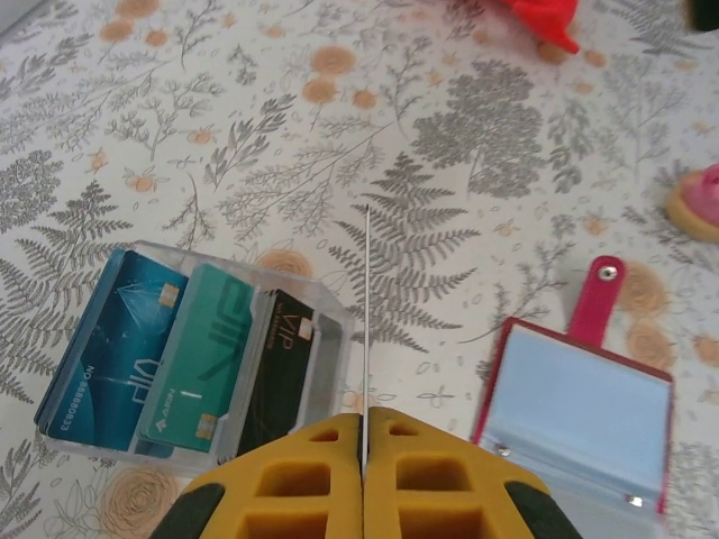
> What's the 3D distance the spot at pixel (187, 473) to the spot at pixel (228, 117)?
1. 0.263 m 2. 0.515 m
1.
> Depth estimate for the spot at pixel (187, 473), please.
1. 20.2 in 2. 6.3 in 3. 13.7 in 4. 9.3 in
4.
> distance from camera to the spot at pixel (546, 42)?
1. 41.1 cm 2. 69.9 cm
1.
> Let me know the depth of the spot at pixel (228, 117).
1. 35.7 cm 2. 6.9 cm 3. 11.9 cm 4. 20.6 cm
1.
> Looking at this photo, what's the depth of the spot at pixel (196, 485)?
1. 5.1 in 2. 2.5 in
2.
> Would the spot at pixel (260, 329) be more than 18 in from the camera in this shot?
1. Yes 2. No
2.
